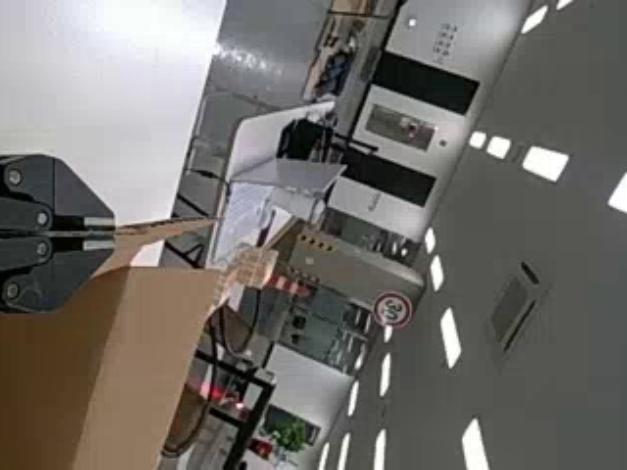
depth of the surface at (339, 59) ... 514.2 centimeters
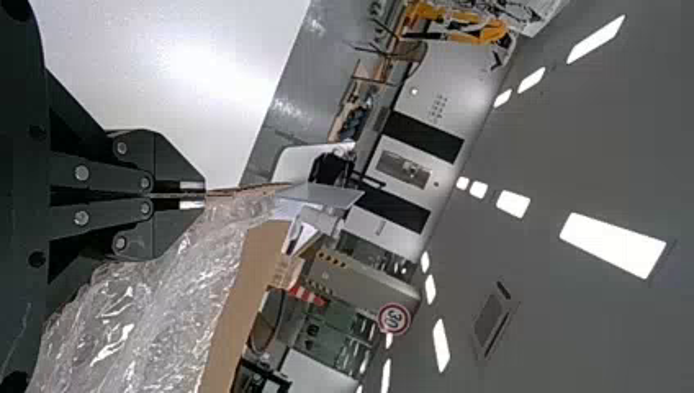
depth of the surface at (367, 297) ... 822.5 centimeters
